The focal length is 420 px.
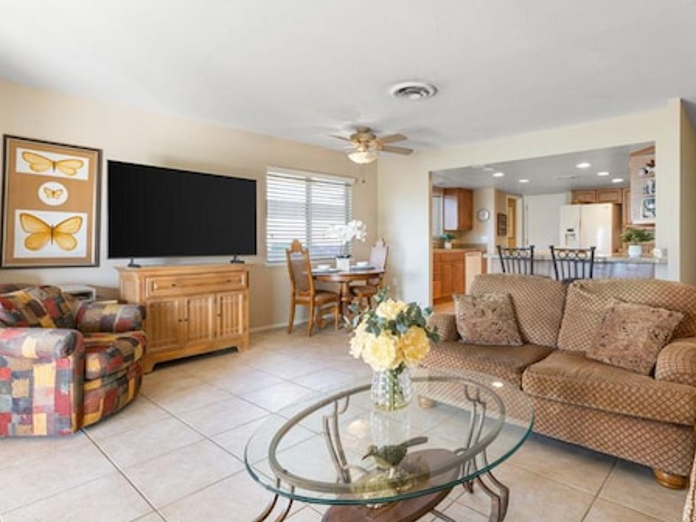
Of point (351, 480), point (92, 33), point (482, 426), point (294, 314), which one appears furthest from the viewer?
point (294, 314)

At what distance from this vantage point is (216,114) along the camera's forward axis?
4.26 meters

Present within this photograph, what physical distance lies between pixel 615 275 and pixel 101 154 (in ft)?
16.8

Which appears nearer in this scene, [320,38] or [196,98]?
[320,38]

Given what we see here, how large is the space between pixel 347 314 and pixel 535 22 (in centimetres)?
400

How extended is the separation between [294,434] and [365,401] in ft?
1.38

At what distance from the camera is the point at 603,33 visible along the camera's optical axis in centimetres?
243

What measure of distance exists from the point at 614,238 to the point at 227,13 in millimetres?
7742

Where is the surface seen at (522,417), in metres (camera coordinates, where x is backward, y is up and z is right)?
(-1.71, -0.64, 0.72)

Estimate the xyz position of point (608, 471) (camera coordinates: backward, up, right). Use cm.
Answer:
(-208, -105, 131)

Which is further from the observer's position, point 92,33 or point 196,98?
point 196,98

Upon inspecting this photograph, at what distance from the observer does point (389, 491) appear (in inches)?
48.9

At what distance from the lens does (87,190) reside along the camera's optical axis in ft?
12.6

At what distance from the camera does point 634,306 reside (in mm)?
2355

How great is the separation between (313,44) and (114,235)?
2.42 metres

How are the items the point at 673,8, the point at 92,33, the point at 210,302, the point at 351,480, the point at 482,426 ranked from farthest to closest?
the point at 210,302
the point at 92,33
the point at 673,8
the point at 482,426
the point at 351,480

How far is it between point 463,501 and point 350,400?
2.16 feet

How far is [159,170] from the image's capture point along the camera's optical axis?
13.2ft

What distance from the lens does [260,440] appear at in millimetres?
1561

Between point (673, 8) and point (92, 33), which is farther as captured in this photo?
point (92, 33)

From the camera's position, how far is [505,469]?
2.11 meters

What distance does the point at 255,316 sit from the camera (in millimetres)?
5155

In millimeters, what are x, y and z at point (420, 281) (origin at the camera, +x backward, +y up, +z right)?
(-5925, -284, 1043)
